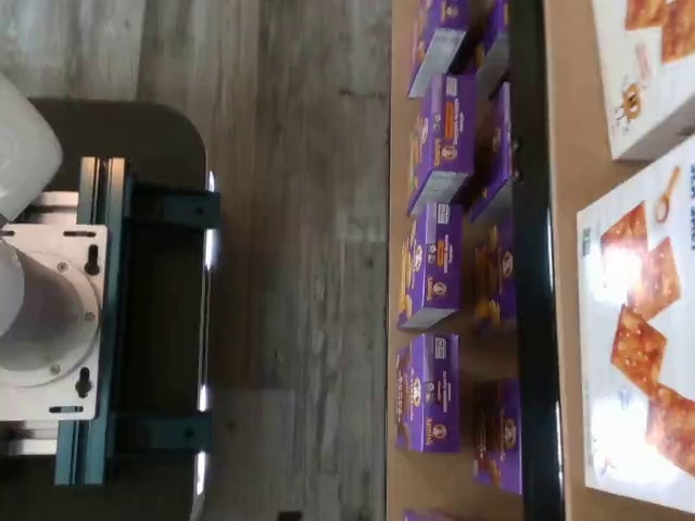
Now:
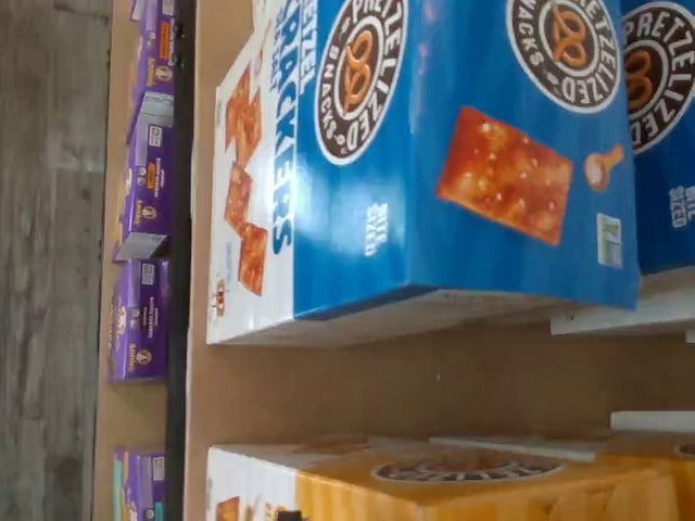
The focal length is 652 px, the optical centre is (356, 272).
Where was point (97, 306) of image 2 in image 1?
[381, 368]
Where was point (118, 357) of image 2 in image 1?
[414, 428]
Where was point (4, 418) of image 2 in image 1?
[305, 471]
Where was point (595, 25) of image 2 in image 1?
out of view
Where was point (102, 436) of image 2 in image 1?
[392, 498]
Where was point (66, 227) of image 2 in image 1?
[354, 293]
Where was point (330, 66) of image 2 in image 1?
out of view
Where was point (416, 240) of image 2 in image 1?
out of view
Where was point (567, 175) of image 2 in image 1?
out of view
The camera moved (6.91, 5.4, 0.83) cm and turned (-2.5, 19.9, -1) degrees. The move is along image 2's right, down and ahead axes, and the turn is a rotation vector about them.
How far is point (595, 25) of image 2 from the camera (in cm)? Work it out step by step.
Same point in image 1: out of view, so can't triangulate
Depth ~ 18.0 cm
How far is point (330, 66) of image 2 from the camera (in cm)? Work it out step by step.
Same point in image 1: out of view, so can't triangulate
Depth ~ 21.1 cm
